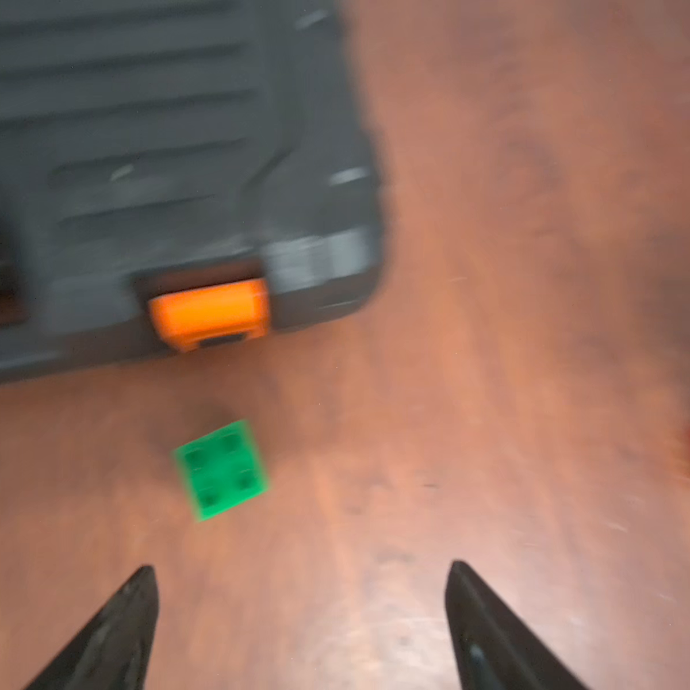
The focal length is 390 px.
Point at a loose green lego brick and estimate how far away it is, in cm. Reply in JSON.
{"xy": [222, 469], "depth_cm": 17.2}
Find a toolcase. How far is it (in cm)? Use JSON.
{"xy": [61, 150], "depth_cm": 12.6}
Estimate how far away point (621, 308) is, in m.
0.22
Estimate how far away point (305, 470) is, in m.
0.19
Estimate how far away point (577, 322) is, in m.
0.21
